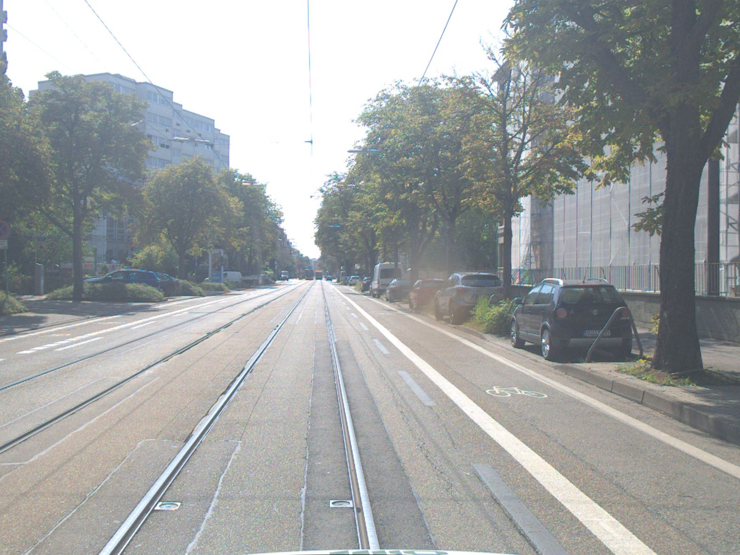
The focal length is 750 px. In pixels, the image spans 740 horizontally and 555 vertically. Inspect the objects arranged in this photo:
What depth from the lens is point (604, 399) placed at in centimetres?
987

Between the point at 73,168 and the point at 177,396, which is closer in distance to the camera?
the point at 177,396

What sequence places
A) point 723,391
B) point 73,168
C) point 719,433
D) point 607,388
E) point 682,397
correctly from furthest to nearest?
point 73,168, point 607,388, point 723,391, point 682,397, point 719,433

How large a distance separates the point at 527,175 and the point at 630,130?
10.0 m

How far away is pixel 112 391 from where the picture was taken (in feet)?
31.0

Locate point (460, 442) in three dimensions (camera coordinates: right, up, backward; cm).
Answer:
(83, -144, -686)

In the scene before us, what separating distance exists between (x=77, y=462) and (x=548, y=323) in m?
10.9

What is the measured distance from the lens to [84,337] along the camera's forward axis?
17448 mm

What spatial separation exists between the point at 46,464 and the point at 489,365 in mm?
8817

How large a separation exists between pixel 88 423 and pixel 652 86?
28.5 feet

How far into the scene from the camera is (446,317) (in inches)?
1088

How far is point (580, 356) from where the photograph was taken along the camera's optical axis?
1497cm

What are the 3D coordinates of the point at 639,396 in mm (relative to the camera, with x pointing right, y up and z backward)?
(3617, -1522, -10146)

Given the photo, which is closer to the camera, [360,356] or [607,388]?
[607,388]

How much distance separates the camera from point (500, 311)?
20.1 meters

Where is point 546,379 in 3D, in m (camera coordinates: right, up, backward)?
(2.73, -1.50, -11.66)

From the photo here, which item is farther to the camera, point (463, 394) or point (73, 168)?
point (73, 168)

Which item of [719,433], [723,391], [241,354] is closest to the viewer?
[719,433]

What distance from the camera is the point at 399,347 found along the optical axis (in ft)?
51.7

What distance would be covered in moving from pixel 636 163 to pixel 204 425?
10.5m

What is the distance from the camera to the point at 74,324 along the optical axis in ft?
73.2

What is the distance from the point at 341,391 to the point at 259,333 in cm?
877

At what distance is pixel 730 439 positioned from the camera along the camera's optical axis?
783cm
